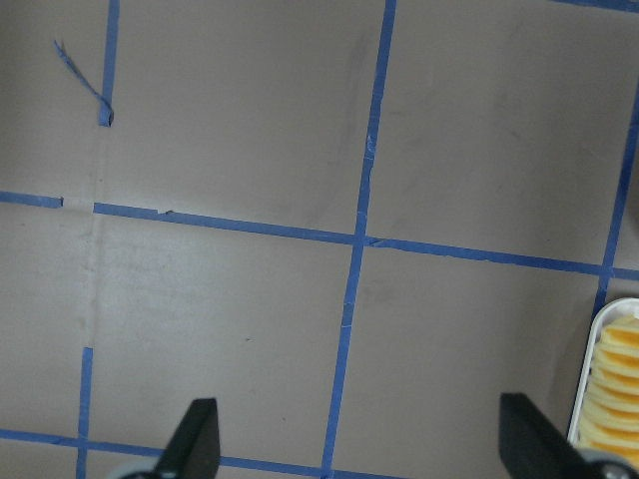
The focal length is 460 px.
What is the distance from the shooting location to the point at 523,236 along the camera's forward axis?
0.44m

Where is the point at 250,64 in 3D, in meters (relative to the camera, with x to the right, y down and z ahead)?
(-0.068, -0.155, 0.416)

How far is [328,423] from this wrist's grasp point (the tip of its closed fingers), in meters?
0.33

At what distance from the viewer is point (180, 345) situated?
17.70 inches

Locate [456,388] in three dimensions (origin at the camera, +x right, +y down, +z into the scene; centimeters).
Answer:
(13.0, 15.1, 45.6)

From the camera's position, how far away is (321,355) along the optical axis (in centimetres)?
45.2

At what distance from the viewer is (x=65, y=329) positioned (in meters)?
0.45

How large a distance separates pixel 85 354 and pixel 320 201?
0.28m

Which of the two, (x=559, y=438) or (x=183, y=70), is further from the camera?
(x=183, y=70)

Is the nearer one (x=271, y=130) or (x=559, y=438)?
(x=559, y=438)

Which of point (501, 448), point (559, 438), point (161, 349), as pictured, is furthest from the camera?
point (161, 349)

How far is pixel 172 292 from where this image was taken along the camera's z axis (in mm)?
442

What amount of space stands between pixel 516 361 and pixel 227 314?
287mm

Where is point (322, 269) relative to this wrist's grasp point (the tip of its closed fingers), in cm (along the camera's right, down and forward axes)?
(-1.3, -2.8, 28.1)

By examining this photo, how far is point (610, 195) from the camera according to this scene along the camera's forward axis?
1.418 ft

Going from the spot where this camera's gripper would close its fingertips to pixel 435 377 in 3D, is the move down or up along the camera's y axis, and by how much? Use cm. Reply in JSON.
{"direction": "down", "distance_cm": 7.9}

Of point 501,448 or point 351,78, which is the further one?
point 351,78

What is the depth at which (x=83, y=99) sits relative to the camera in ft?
1.37

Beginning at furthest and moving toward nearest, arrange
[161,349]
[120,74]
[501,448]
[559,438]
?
[161,349], [120,74], [501,448], [559,438]

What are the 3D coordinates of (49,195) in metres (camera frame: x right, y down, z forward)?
(-0.257, -0.038, 0.429)

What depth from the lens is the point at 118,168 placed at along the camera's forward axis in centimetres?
42.6

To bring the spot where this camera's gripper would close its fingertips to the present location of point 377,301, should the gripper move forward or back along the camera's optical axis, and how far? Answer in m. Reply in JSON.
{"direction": "forward", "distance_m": 0.285}

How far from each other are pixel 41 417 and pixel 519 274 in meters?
0.49

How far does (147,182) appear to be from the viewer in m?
0.43

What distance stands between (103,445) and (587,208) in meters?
0.53

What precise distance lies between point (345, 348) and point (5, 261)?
13.23 inches

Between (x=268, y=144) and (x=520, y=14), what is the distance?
0.835ft
